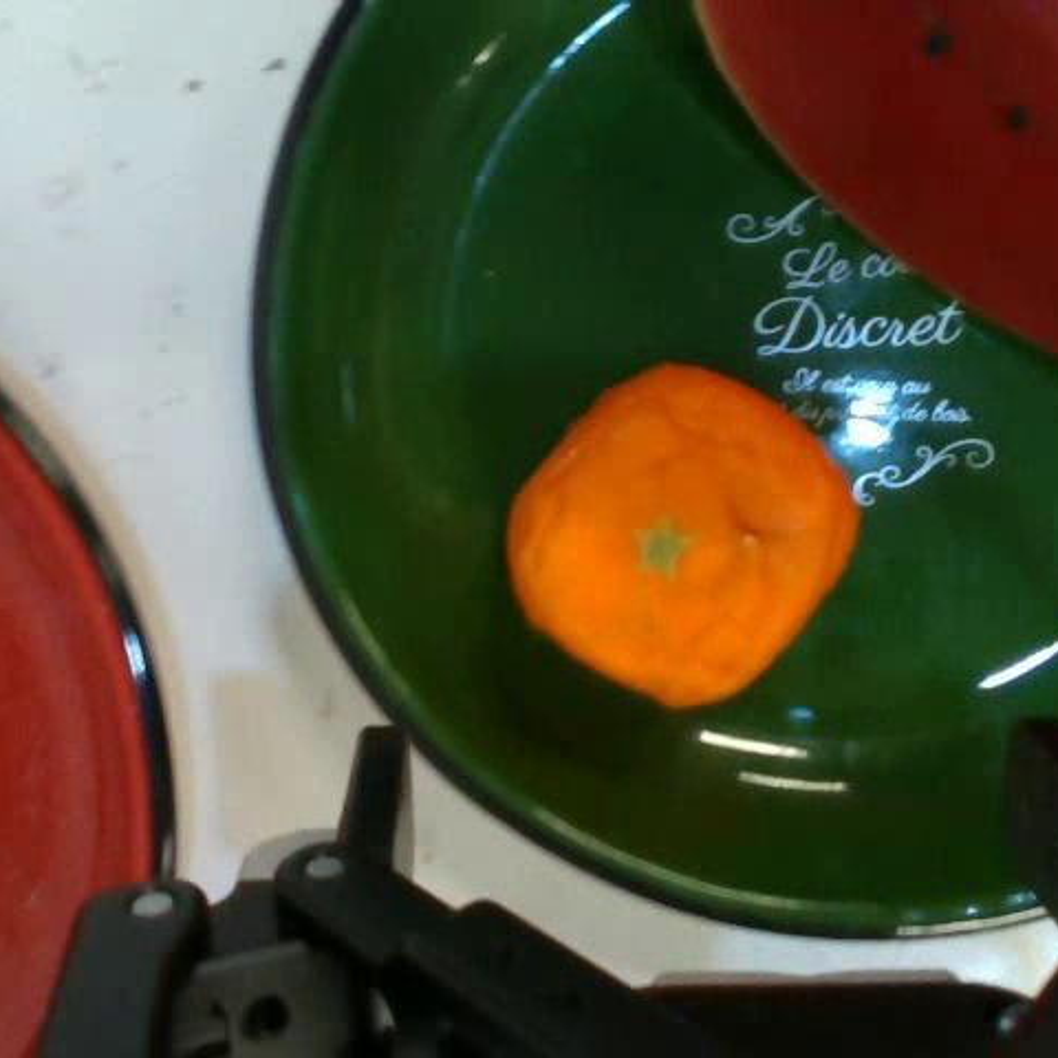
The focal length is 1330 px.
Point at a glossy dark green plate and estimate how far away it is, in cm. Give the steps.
Position in the image: (530, 208)
Edge pixels: (440, 765), (876, 253)
Size in pixels = sqrt((876 - 440)^2 + (765 - 253)^2) = 672 px
Real size: about 13.2 cm
Depth = focal length * real size / size in pixels = 1330 * 13.2 / 672 = 26.1 cm
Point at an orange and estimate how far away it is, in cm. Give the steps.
Position in the image: (682, 534)
Edge pixels: (581, 660), (782, 408)
Size in pixels = sqrt((782 - 581)^2 + (660 - 408)^2) = 322 px
Real size: about 5.7 cm
Depth = focal length * real size / size in pixels = 1330 * 5.7 / 322 = 23.5 cm
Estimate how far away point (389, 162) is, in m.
0.265
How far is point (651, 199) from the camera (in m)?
0.269
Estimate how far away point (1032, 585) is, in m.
0.265
